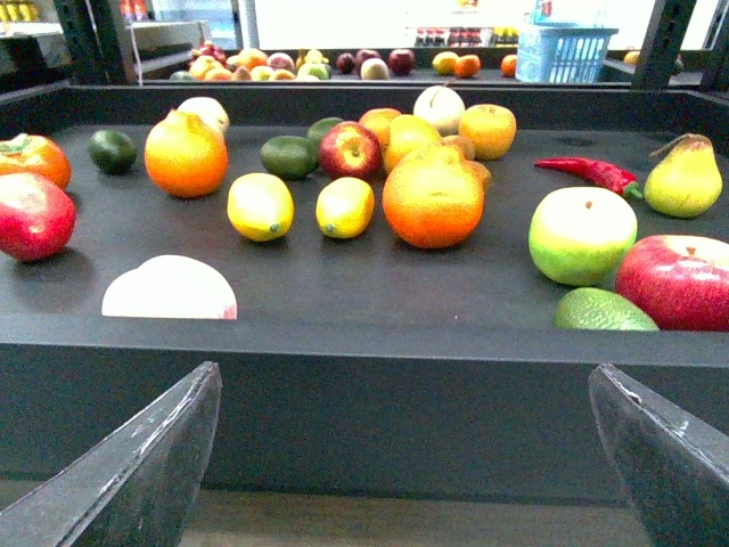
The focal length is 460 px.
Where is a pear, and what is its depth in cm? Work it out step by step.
Pixel: (684, 177)
Opposite edges: (677, 216), (693, 133)
Apparent span = √((693 - 677)² + (216 - 133)²) = 85 px
Actual span ≈ 9.4 cm
Depth = focal length × actual span / apparent span = 460 × 9.4 / 85 = 50.9 cm
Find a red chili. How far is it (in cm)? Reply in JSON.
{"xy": [586, 170], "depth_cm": 60.3}
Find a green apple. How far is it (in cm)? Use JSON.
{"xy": [581, 234], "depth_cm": 34.0}
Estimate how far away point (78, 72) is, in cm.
118.0
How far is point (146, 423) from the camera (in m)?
0.08
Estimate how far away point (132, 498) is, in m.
0.07
